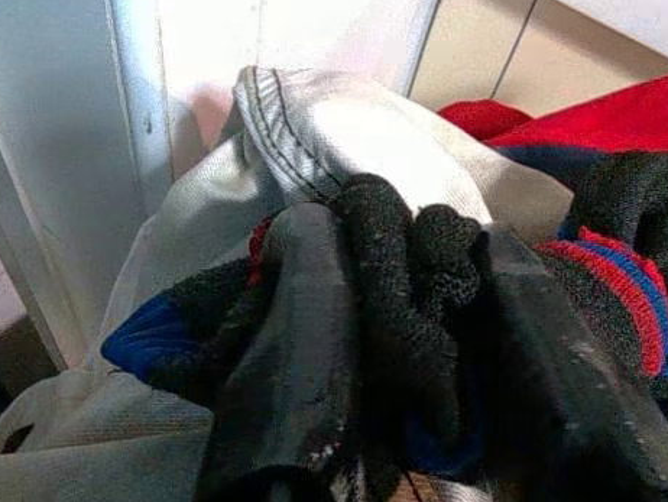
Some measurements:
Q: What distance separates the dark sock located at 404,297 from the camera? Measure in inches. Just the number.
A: 2.9
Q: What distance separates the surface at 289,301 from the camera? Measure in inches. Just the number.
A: 2.7
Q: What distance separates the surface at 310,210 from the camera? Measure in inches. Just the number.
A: 3.6
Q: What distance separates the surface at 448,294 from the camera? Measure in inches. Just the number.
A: 3.0
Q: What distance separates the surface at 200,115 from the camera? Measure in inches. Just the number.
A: 10.0
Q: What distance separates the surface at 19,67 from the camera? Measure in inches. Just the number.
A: 9.8
